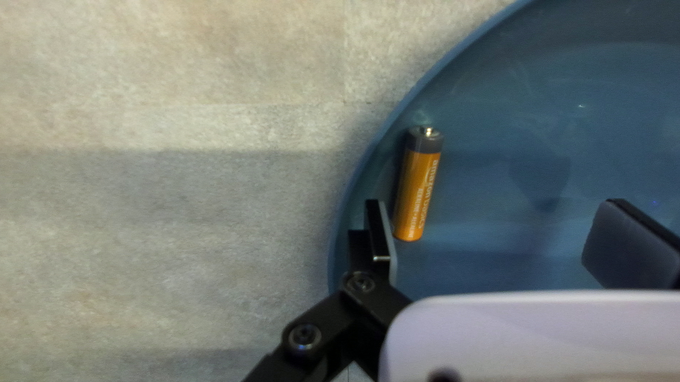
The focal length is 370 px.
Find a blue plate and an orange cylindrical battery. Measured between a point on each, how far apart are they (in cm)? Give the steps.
Blue plate: at (549, 97), depth ≈ 14.0 cm
Orange cylindrical battery: at (423, 138), depth ≈ 14.0 cm
Gap across the image ≈ 5.0 cm
Depth gap = 14.0 - 14.0 = 0.0 cm
Total distance = sqrt(gap across the image^2 + depth gap^2) = sqrt(5.0^2 + 0.0^2) = 5.0 cm
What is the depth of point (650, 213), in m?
0.168
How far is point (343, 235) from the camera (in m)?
0.163
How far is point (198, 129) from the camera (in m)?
0.149
